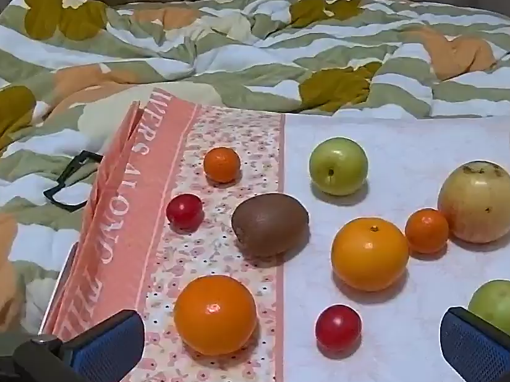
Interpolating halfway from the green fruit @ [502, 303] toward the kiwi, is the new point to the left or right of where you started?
Left
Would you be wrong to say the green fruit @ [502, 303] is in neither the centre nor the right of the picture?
Yes
